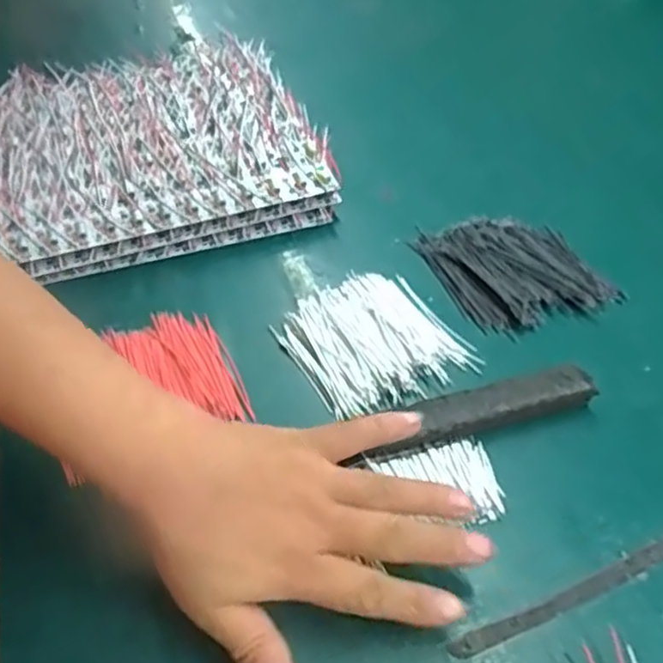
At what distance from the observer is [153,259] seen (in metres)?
0.524

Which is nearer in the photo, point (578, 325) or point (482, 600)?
point (482, 600)

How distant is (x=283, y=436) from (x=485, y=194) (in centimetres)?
33.6

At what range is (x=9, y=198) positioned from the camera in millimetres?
507

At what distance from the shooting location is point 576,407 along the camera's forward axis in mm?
451

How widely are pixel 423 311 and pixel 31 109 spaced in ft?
1.356

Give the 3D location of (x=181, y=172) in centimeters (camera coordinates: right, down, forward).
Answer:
(-12.8, -13.5, 54.5)

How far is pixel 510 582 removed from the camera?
0.379 meters

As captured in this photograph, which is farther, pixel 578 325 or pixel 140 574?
pixel 578 325

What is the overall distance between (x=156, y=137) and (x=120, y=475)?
359mm

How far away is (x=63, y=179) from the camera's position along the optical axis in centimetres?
53.2

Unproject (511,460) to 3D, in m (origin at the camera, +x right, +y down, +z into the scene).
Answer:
(0.097, 0.071, 0.425)

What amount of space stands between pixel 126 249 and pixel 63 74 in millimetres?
266

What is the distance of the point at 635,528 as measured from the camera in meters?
0.405

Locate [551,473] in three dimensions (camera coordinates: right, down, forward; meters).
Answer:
(0.117, 0.077, 0.423)

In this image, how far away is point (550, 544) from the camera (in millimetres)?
394

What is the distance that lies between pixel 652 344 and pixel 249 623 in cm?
32.3

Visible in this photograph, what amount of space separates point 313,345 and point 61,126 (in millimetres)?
325

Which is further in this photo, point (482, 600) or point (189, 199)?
point (189, 199)

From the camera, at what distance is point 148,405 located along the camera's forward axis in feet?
1.050

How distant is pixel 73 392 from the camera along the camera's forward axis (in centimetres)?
31.3
